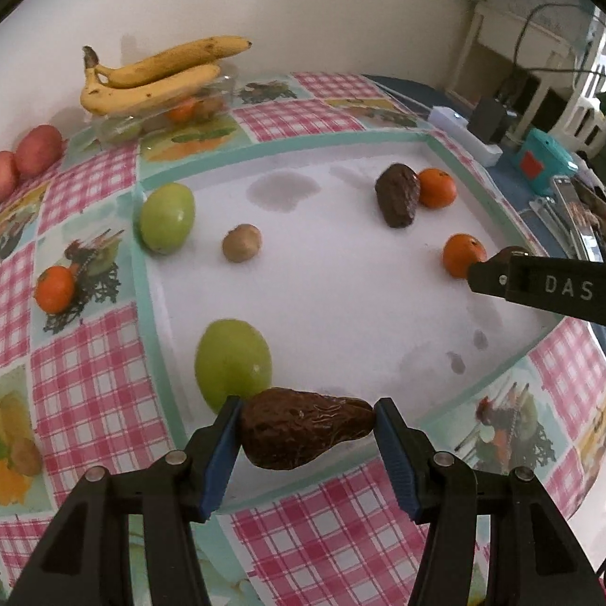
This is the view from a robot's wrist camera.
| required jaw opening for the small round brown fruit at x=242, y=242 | 2.7 centimetres. |
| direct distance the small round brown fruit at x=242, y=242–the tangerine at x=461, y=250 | 15.1 centimetres. |
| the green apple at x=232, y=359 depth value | 12.8 centimetres. |
